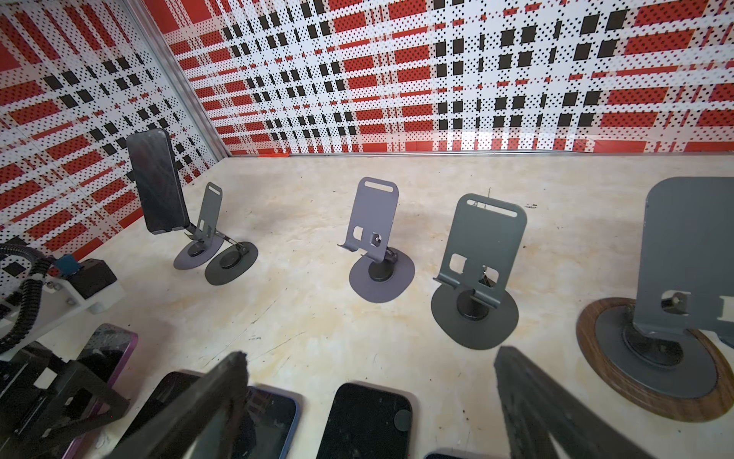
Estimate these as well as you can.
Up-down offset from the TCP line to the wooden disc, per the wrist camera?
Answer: down by 4.2in
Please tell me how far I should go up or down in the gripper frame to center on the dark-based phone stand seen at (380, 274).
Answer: down by 4.5in
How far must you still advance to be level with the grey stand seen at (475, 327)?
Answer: 5.0in
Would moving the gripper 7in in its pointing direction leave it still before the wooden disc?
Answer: nope
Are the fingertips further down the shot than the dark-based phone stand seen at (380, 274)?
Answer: yep
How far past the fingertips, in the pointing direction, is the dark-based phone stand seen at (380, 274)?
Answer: 8.1in
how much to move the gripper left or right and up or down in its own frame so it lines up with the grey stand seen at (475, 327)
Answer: right by 4.2in / down by 4.6in
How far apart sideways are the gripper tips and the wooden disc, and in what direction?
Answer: right by 7.6in
